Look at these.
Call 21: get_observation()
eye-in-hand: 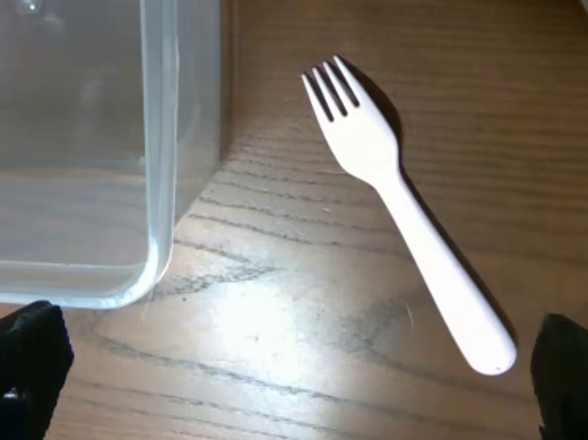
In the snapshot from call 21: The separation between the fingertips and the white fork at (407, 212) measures 13.9 centimetres.
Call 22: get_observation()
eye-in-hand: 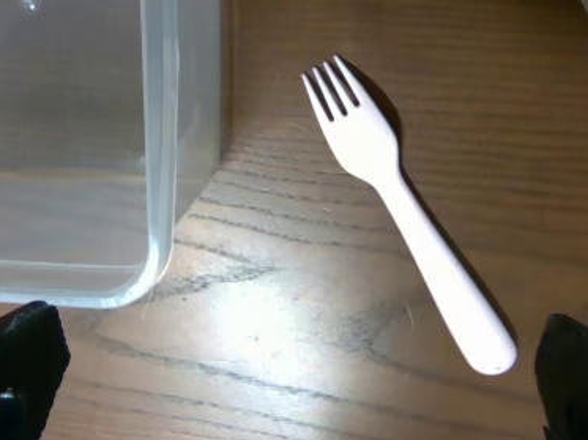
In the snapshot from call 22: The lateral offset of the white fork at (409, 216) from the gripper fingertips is 5.0 centimetres right.
